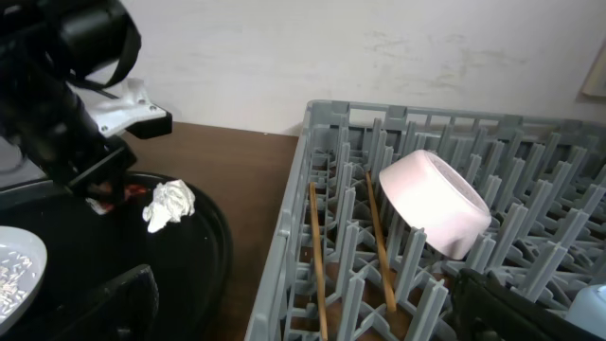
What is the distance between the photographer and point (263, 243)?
1.205ft

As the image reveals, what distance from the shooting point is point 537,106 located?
0.531m

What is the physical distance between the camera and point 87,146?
0.279 m

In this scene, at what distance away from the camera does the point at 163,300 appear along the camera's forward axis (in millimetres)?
290

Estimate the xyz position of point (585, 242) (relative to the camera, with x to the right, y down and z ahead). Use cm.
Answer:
(34.1, 8.7, 36.4)

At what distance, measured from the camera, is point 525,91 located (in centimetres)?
52.4

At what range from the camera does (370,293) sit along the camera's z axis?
11.68 inches

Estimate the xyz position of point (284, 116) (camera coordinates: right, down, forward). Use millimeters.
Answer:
(-33, -111, 640)

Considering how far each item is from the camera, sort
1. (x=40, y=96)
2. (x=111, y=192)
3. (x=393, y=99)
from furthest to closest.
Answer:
(x=393, y=99), (x=111, y=192), (x=40, y=96)

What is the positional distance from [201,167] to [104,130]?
0.230m

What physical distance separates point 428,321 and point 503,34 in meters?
0.490

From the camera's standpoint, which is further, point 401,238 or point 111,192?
point 111,192

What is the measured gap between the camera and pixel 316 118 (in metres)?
0.534

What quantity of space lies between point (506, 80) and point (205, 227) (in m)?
0.539

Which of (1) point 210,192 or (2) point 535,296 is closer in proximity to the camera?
(2) point 535,296

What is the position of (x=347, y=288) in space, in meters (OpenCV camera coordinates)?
(0.032, 0.082, 0.211)

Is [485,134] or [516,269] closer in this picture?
[516,269]

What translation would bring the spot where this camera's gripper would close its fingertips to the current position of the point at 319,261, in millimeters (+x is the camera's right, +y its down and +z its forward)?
(19, 57, 210)

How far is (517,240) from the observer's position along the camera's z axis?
363mm

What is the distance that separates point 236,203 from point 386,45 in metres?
0.373

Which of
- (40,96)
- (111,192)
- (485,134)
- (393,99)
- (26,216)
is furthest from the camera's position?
(393,99)

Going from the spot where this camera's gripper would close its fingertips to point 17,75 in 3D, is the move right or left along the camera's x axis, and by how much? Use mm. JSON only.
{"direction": "left", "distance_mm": 209}

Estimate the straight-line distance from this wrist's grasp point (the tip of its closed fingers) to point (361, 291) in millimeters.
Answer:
130

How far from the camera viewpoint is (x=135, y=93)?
33.3 cm

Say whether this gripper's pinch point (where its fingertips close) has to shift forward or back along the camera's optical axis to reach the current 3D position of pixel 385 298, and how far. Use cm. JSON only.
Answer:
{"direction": "forward", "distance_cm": 18.3}

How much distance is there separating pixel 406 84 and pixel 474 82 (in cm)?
11.4

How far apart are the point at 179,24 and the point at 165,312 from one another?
1.745 ft
